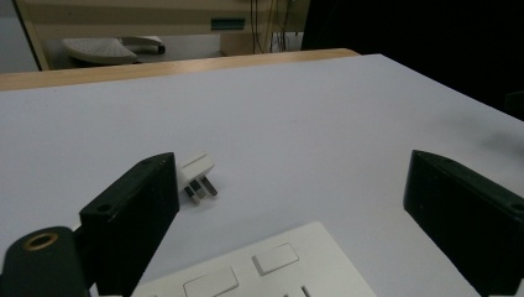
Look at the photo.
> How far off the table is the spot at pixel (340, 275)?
It's 2.6cm up.
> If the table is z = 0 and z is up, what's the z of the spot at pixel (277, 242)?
Its height is 2.5cm.
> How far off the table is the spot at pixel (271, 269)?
Its height is 2.8cm.
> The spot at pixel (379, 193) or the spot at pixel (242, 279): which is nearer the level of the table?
The spot at pixel (379, 193) is lower.
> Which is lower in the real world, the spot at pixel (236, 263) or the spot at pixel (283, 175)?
The spot at pixel (283, 175) is lower.
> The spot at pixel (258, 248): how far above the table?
It's 2.5cm up.
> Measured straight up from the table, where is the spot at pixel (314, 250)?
Its height is 2.5cm.
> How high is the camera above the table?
It's 18.8cm up.
